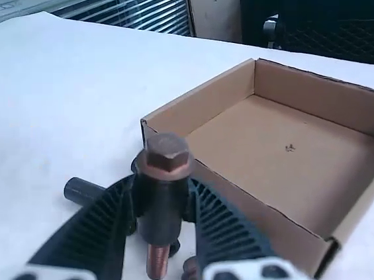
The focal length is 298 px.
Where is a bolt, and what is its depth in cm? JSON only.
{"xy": [164, 152], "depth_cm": 10.0}
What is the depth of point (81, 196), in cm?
21.8
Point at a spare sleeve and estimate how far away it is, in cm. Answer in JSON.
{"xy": [83, 190], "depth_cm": 21.9}
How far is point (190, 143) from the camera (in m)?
0.274
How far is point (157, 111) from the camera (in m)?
0.243
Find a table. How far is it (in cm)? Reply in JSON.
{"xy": [36, 98], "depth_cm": 36.3}
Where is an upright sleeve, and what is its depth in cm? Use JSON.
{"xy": [160, 210], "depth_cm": 11.1}
